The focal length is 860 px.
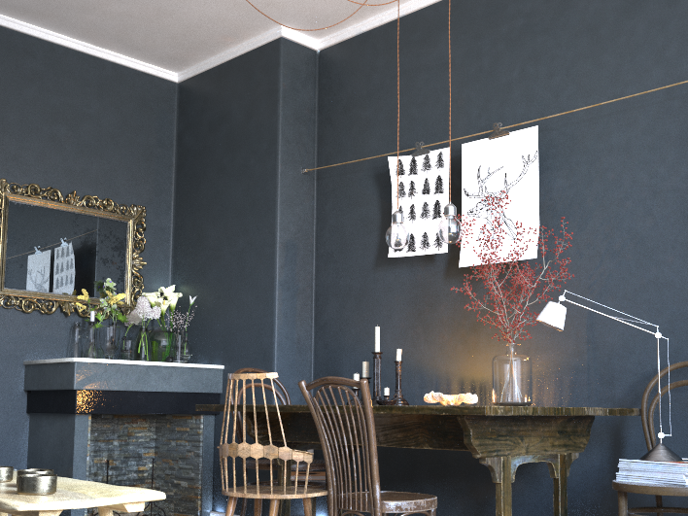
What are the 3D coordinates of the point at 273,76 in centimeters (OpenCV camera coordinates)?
(-43, -110, 532)

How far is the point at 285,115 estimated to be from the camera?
5.26 meters

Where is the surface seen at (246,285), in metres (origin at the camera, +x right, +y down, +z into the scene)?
(-0.59, 0.17, 5.25)

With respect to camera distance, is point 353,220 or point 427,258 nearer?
point 427,258

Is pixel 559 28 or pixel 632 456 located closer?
pixel 632 456

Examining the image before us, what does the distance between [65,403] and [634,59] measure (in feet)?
11.1

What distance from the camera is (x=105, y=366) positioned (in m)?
4.76

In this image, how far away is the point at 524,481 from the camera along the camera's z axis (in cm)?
403

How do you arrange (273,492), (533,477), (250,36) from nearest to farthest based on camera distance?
(273,492) → (533,477) → (250,36)

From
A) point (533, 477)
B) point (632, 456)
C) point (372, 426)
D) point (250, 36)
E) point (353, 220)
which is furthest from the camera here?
point (250, 36)

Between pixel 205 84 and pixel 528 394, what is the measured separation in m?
3.21

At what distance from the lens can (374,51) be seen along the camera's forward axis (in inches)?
203

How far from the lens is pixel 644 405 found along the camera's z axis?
3.46m

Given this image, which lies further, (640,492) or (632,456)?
(632,456)

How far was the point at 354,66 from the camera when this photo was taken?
17.3 ft

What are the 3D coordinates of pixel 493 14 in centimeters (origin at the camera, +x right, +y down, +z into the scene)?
(77, -126, 455)

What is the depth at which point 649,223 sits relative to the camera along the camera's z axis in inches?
148

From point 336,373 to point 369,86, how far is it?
1.70 m

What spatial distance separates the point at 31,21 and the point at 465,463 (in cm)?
363

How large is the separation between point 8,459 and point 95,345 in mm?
810

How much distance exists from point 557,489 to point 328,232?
236 cm

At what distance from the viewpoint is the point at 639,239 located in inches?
149

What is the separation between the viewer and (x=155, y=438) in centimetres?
554
